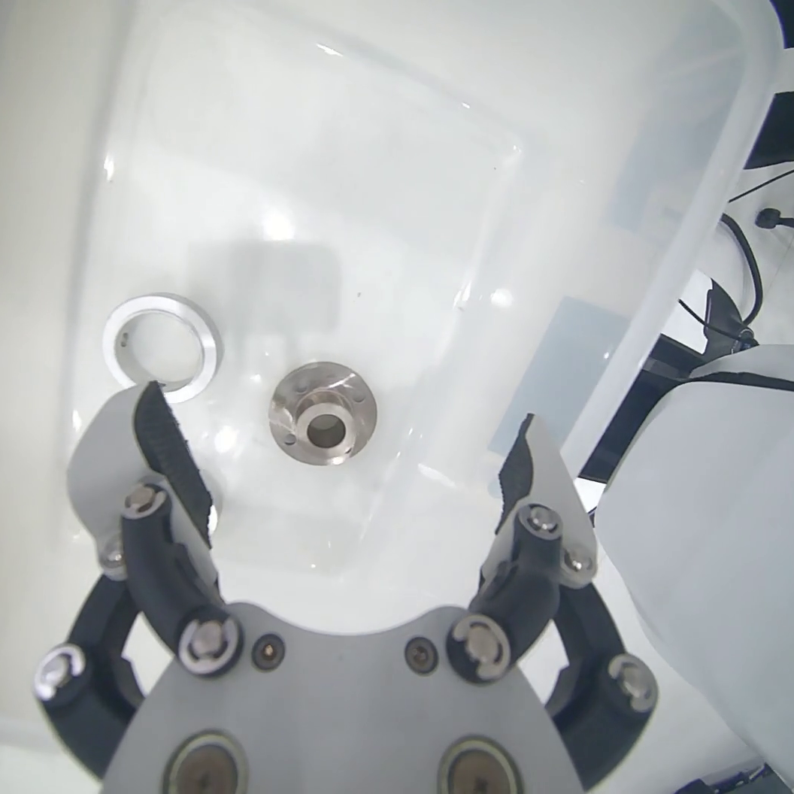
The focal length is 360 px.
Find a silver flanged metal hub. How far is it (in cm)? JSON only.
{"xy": [360, 408], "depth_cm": 19.0}
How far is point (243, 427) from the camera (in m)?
0.19
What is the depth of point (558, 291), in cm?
18.6
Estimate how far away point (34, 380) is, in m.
0.17
